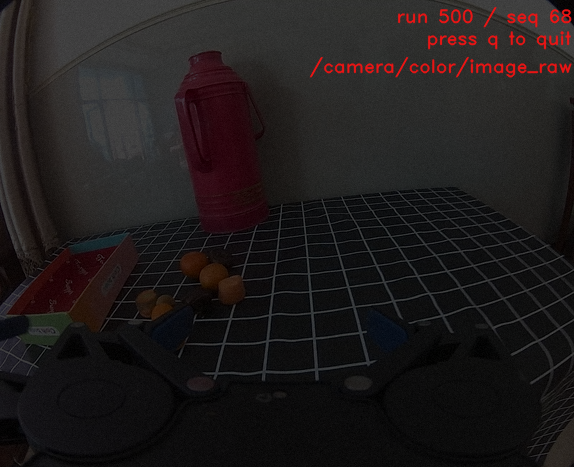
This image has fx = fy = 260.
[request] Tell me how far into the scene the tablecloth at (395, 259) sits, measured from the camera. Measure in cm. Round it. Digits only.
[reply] 36
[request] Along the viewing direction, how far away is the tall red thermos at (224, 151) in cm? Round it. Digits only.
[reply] 46
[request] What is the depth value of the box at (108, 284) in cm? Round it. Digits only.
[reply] 34
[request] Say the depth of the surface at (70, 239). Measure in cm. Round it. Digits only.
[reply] 65
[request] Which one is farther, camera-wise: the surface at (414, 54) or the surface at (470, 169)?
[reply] surface at (470, 169)
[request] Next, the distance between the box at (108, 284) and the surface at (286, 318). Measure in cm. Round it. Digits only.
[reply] 27
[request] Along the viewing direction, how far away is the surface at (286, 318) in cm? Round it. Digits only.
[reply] 28
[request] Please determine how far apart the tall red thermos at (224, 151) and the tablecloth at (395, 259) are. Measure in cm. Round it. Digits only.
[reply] 34
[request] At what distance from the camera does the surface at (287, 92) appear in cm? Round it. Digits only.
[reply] 54
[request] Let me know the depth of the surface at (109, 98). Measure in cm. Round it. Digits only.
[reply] 53
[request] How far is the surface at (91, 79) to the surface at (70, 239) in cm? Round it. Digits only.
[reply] 49
